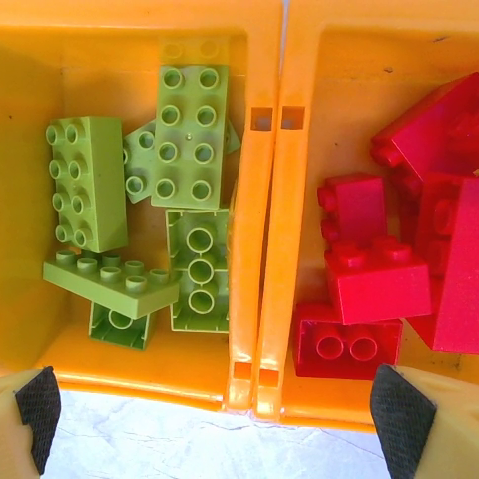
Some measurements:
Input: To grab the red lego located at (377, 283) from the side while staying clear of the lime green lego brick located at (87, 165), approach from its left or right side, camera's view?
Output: Right
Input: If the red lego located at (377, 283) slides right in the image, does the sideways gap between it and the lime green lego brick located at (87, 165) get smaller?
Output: No
